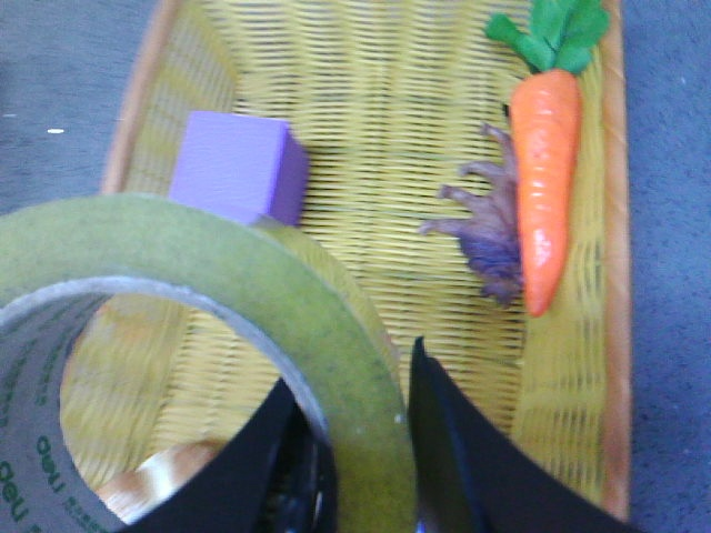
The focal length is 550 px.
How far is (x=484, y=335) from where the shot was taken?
13.36 inches

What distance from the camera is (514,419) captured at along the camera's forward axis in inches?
12.59

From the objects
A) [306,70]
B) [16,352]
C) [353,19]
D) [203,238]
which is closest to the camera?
[203,238]

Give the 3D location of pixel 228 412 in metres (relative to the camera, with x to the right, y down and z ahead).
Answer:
(-0.076, 0.098, 0.338)

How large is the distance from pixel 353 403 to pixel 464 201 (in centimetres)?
26.1

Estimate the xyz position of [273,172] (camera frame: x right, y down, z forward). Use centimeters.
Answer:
(-4.6, -4.8, 32.3)

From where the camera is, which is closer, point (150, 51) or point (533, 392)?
point (533, 392)

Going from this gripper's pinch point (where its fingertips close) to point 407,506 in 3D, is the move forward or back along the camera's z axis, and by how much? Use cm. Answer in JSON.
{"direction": "back", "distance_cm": 2.2}

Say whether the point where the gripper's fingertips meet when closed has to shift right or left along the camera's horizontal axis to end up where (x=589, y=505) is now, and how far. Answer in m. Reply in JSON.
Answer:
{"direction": "right", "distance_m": 0.025}

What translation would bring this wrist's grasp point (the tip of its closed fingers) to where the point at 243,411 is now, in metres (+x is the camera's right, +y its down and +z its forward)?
(-0.070, 0.065, 0.221)

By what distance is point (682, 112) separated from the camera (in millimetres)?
391

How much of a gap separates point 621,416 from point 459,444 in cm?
21.8

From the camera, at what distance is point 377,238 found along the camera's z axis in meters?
0.369

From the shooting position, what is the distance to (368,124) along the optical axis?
395 mm

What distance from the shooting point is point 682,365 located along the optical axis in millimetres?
330

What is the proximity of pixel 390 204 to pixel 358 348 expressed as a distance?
0.291m

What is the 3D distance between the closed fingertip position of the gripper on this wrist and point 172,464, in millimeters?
207

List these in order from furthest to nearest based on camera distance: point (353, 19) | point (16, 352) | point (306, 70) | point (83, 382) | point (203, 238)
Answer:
point (306, 70)
point (353, 19)
point (83, 382)
point (16, 352)
point (203, 238)

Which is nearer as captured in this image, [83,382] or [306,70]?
[83,382]

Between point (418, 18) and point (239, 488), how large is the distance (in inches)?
14.19

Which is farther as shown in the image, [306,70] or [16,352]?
[306,70]

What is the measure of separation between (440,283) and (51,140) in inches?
12.69

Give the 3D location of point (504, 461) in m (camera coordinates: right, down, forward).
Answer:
(0.021, 0.029, 0.076)

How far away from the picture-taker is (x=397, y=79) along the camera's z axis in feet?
1.324

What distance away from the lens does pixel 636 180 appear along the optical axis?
1.234ft

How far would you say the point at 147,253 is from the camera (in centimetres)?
8.4

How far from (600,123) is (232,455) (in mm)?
296
